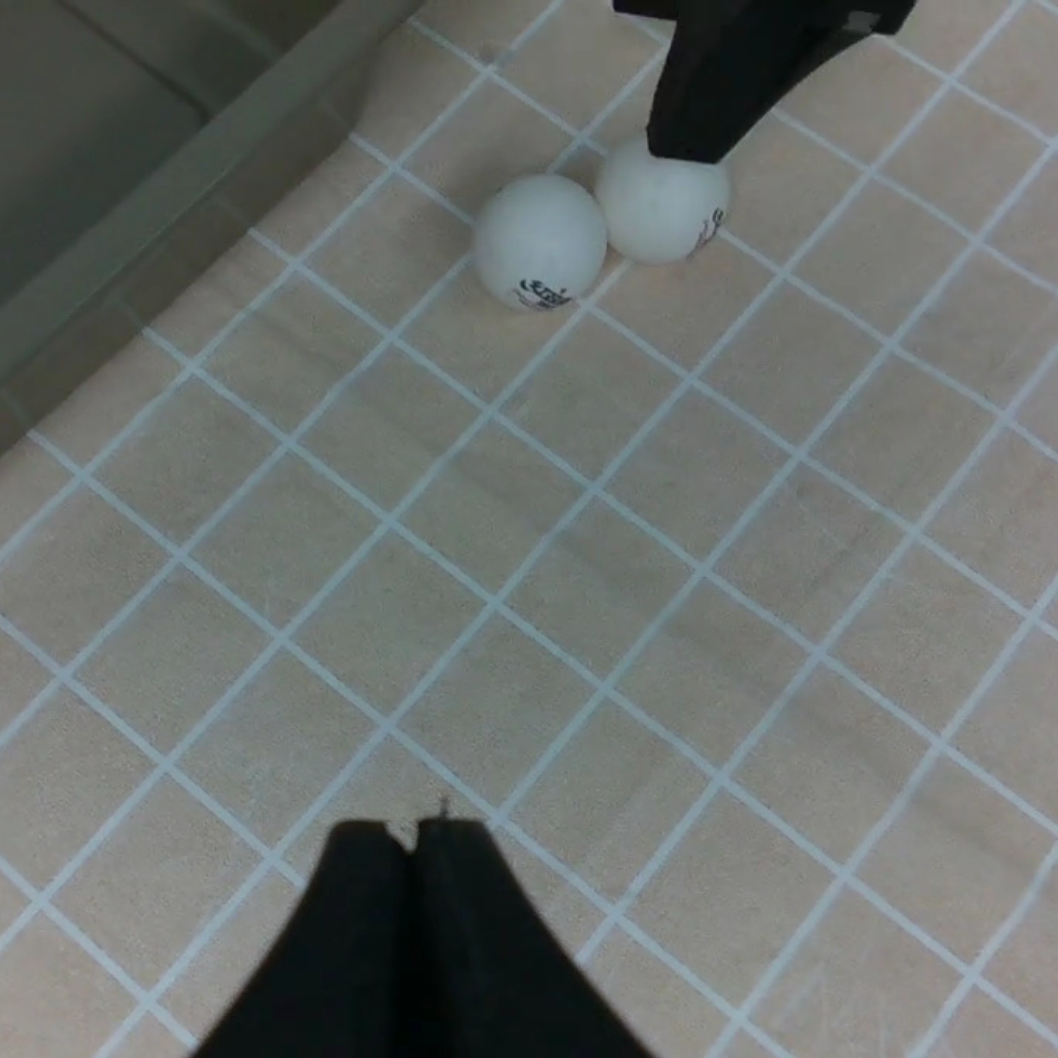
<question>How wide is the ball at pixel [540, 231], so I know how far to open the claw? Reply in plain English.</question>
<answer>Roughly 0.038 m.</answer>
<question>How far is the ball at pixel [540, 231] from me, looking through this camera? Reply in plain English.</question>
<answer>Its depth is about 0.394 m.</answer>
